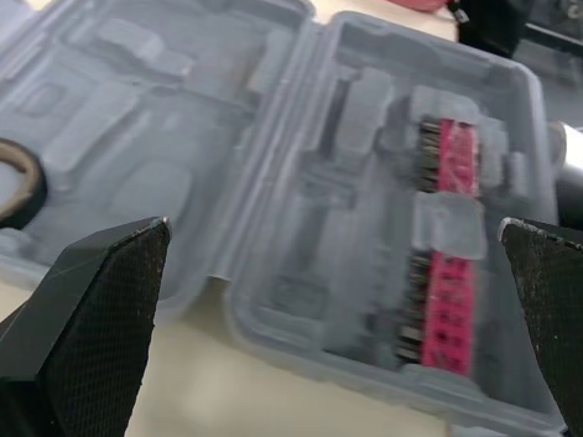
Estimate how far from the lens the spot at pixel (289, 35) is. Give it in inches. Digits only. -> 9.8
Now find how far the spot at pixel (90, 79) is from the spot at pixel (265, 128). Give it in inches. Digits only. -> 3.4
Quick one: depth of the spot at pixel (26, 110), in inches? Digits only. -> 8.1
Any idea how far the spot at pixel (114, 185) is from the spot at pixel (313, 141), in inches? Digits only. -> 3.3
From where this photo was taken, how far away is the spot at pixel (90, 79), in inches? Digits only. -> 8.7
